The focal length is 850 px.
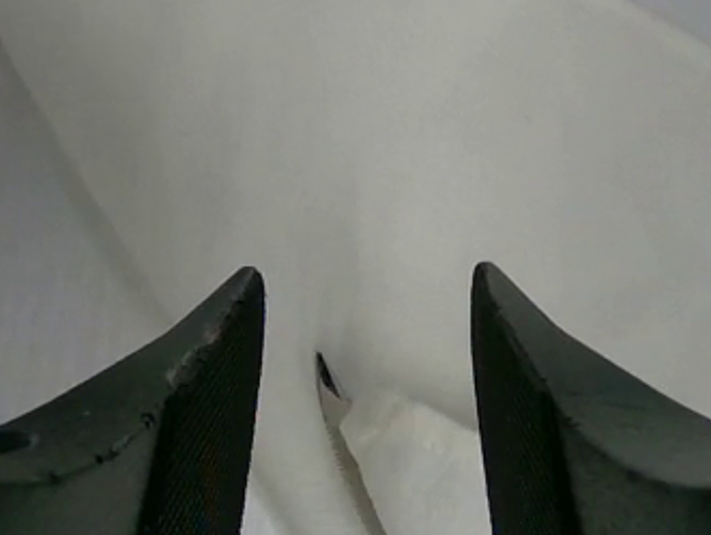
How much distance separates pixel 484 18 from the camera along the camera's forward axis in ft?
0.804

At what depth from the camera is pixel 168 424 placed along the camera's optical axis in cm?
8.6

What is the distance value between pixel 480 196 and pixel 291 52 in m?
0.073

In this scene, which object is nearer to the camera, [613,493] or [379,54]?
[613,493]

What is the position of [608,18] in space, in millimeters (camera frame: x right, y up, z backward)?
(86, 85, -278)

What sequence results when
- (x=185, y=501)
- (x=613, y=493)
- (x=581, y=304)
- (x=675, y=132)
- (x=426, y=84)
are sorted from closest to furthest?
(x=613, y=493)
(x=185, y=501)
(x=426, y=84)
(x=581, y=304)
(x=675, y=132)

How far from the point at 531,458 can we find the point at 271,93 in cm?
13.6

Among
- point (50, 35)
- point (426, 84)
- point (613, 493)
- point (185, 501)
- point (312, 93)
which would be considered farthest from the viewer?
point (426, 84)

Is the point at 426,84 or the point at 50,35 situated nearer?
the point at 50,35

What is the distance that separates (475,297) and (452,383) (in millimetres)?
102

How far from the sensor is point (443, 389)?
0.791 feet

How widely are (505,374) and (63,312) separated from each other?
0.110 metres

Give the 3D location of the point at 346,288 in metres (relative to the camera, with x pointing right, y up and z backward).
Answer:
(-0.002, -0.005, -0.222)

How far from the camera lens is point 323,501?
22.0 centimetres

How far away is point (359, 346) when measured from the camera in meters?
0.225

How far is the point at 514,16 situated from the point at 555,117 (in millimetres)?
35

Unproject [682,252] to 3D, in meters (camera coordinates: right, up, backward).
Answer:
(0.118, 0.006, -0.303)

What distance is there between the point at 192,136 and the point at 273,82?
2.6 cm

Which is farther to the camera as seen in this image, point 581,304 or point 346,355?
point 581,304

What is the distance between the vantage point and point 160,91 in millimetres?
190

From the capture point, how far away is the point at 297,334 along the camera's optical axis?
0.700 feet

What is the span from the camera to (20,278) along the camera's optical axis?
0.575 feet

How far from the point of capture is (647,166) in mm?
290
